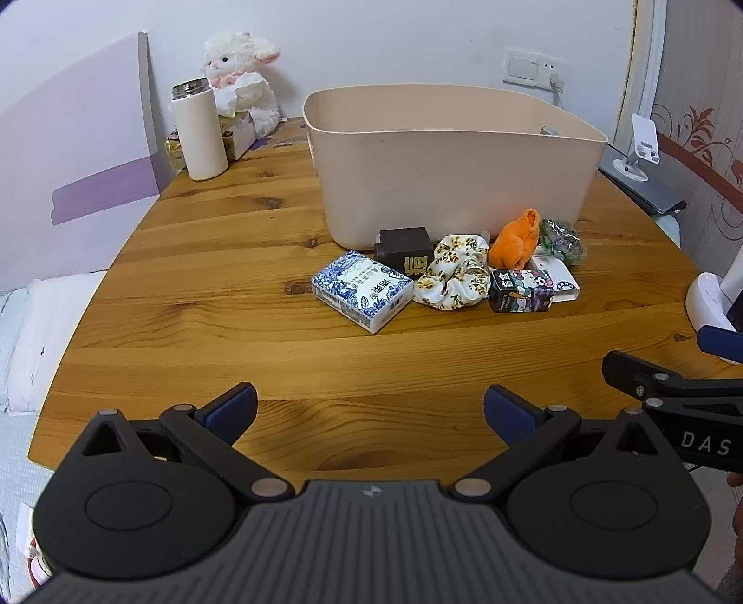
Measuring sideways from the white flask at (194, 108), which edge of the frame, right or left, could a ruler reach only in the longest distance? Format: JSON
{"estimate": "right"}
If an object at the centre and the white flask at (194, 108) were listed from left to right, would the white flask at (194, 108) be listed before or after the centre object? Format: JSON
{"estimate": "before"}
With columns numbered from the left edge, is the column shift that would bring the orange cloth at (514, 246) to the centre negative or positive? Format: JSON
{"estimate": "negative"}
